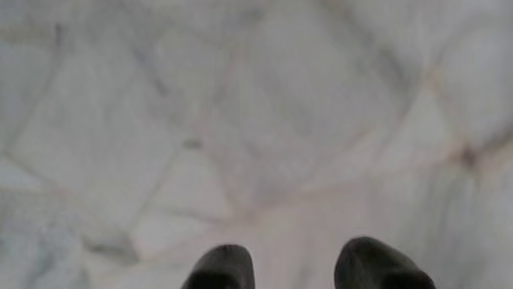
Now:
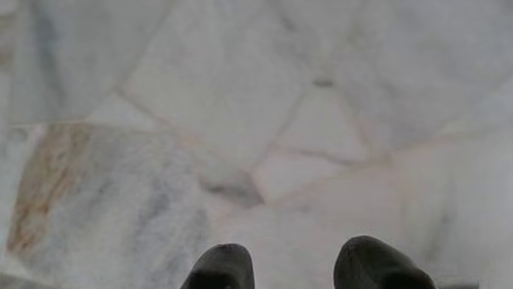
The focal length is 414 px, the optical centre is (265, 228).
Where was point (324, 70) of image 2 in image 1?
[193, 132]
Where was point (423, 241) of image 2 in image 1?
out of view
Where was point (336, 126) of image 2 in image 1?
[203, 186]
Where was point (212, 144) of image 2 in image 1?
[93, 205]
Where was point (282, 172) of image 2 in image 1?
[156, 232]
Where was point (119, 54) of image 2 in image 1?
[9, 115]
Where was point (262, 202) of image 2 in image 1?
[138, 261]
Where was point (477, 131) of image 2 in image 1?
[330, 189]
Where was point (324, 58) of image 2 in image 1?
[194, 120]
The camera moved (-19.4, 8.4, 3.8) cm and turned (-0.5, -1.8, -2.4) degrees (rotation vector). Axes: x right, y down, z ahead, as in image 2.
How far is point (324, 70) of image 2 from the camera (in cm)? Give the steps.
Same point in image 1: (193, 132)
Lens distortion: small
Without the rotation = (193, 132) rotated by (0.5, 1.8, 2.4) degrees = (210, 126)
Parallax in x = 210 - 324 = -114 px
Pixels from centre = 210 - 265 = -55 px
Depth = (focal length * move right - pixels from centre * move ahead) / parallax = (414 * (-19.4) - (-55) * 3.8) / (-114) = (-8031.6 - (-209)) / (-114) = -7822.6 / (-114) = 68.6 cm
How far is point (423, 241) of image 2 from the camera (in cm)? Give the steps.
Same point in image 1: out of view, so can't triangulate
Depth ≈ 62.0 cm
